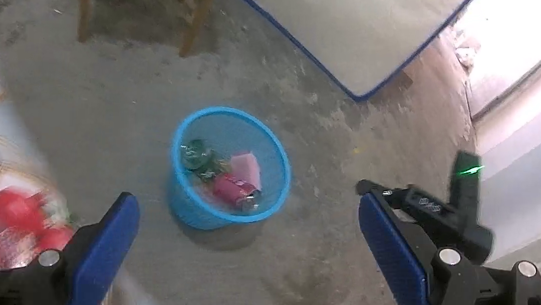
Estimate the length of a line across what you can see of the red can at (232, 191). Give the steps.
True size: about 10.4 cm
Edge pixels: (213, 182), (257, 202)
Size in the image = sqrt((257 - 213)^2 + (202 - 182)^2) = 48 px
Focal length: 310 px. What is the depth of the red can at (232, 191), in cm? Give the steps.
Depth = focal length * true size / size in the image = 310 * 10.4 / 48 = 67.2 cm
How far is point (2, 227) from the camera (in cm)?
14.3
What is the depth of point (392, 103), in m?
1.509
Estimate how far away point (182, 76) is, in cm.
94.5
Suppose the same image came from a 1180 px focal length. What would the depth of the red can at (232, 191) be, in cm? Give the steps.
Depth = focal length * true size / size in the image = 1180 * 10.4 / 48 = 255.7 cm
